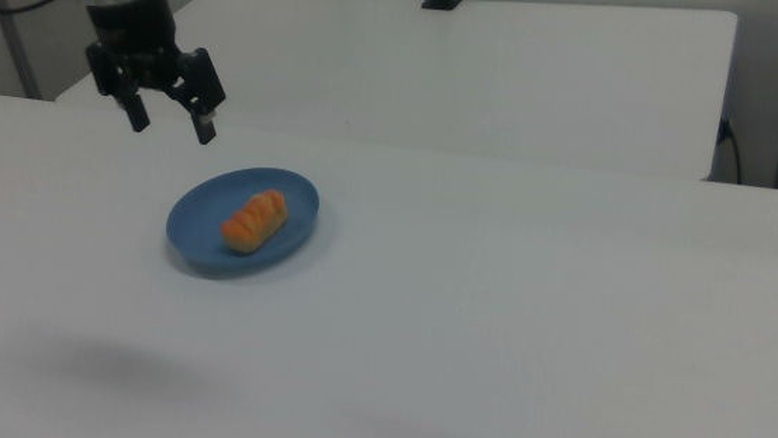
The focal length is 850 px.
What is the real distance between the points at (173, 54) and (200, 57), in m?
0.032
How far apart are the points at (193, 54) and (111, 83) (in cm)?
13.8
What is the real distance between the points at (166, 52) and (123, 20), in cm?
5.4
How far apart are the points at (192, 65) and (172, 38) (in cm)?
3.9
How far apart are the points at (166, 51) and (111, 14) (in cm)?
6.3
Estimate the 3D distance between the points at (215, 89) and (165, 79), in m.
0.051
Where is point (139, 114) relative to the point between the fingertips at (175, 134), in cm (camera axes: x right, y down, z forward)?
-4.1, -2.2, 1.2
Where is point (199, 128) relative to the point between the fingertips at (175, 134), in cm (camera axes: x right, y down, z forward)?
3.3, -0.3, -4.3
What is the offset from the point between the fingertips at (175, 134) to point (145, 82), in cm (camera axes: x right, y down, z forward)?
-2.0, -5.0, -4.7
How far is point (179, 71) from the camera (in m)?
0.855
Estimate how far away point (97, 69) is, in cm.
88.9
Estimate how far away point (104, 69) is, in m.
0.891
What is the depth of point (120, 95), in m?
0.897
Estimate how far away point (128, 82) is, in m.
0.869
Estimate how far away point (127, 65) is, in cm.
85.3
